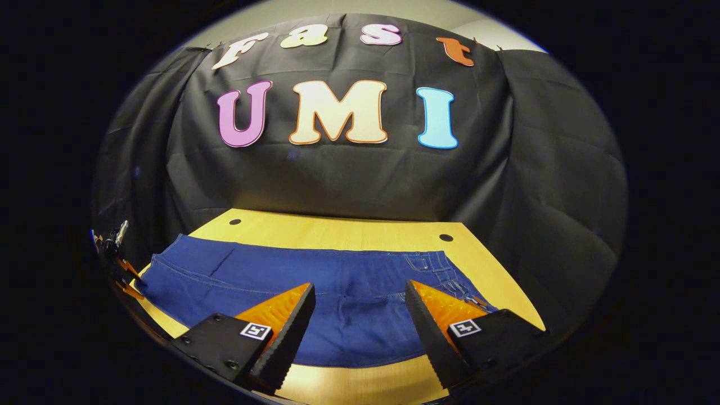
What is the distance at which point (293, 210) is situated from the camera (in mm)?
710

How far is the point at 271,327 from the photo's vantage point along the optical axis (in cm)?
7.1

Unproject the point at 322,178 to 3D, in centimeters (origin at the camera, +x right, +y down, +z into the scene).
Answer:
(-14.1, -12.2, 64.8)

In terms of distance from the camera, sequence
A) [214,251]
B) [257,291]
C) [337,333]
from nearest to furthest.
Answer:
[337,333] → [257,291] → [214,251]

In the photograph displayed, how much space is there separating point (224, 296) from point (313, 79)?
803 millimetres

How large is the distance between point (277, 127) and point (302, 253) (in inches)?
19.90

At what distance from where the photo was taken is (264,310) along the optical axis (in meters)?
0.090

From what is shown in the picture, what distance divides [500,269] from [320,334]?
1.790 ft

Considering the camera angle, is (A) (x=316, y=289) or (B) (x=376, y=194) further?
(B) (x=376, y=194)

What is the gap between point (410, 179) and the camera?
653 millimetres

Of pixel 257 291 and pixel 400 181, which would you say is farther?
pixel 400 181

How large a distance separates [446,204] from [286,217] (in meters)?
0.674

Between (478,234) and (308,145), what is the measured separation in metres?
0.879

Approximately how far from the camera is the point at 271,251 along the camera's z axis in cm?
47.5

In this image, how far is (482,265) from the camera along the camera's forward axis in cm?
44.2

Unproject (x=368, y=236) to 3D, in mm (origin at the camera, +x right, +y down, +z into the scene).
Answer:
(29, 114, 608)

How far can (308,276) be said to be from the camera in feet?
1.314

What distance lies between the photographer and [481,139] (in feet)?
1.867

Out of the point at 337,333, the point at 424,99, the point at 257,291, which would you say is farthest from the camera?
the point at 424,99

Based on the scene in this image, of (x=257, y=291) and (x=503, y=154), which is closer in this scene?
(x=257, y=291)

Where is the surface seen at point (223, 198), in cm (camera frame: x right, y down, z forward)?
(-64.5, -4.4, 66.5)

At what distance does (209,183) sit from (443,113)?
1063mm

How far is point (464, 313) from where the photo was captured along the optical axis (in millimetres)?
82
